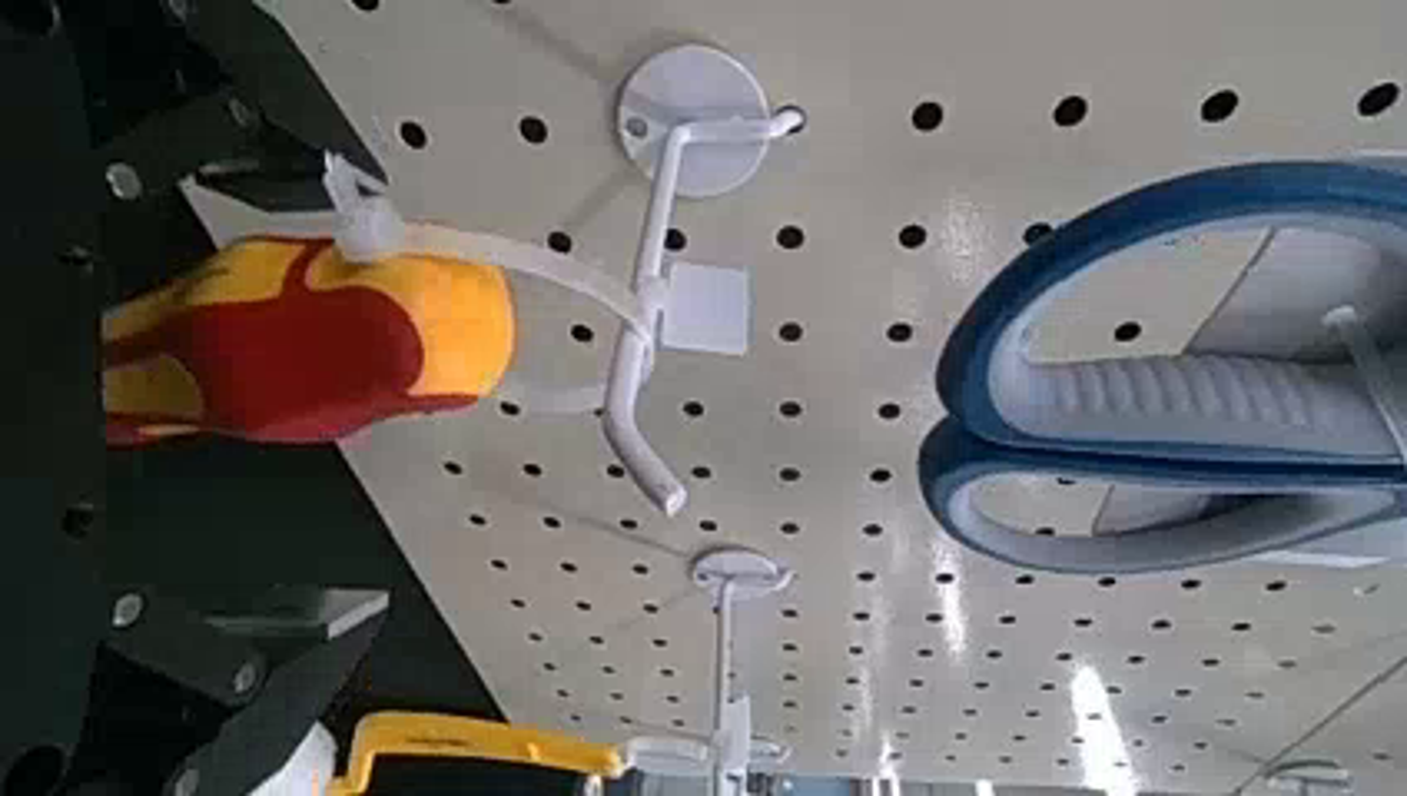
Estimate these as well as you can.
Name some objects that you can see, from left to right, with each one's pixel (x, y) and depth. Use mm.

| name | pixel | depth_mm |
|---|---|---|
| red and yellow object | [267, 339] | 97 |
| yellow plastic handle | [383, 734] | 241 |
| white metal hook | [625, 379] | 99 |
| white metal hook | [731, 575] | 272 |

